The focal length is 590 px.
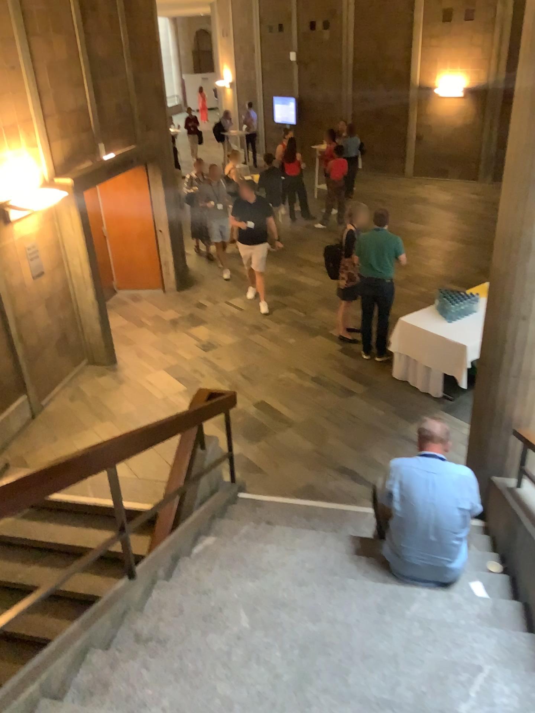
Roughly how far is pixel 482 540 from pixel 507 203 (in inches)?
83.9

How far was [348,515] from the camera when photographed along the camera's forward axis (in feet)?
14.3

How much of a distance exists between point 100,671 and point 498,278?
10.4ft

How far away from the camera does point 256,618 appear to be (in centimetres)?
289

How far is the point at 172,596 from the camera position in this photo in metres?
3.08

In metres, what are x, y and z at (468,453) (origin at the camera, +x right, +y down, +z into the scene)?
(1.50, 0.79, 4.41)

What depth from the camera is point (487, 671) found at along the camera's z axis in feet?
8.02

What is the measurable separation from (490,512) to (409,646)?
5.90 ft

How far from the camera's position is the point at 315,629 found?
279cm

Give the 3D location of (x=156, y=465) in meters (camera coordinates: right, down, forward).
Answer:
(-0.58, 0.61, 3.08)

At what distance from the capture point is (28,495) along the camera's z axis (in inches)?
83.7

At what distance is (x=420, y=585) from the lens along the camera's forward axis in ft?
10.6

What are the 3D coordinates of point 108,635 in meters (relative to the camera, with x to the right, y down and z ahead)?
(-0.69, 1.25, 2.58)

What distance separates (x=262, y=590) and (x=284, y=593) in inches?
4.9

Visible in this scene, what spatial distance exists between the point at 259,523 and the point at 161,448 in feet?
4.54

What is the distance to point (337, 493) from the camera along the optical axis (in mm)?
4723

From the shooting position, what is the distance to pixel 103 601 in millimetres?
2744
